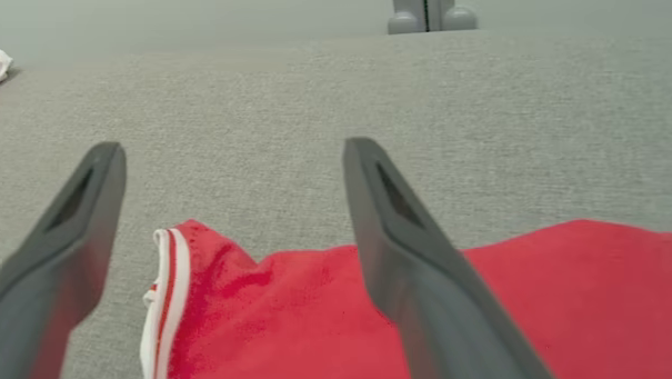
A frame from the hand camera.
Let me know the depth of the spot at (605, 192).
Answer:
0.286 m
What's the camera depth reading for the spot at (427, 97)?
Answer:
0.363 m
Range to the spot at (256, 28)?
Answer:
0.789 m
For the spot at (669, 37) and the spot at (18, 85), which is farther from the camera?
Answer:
the spot at (18, 85)
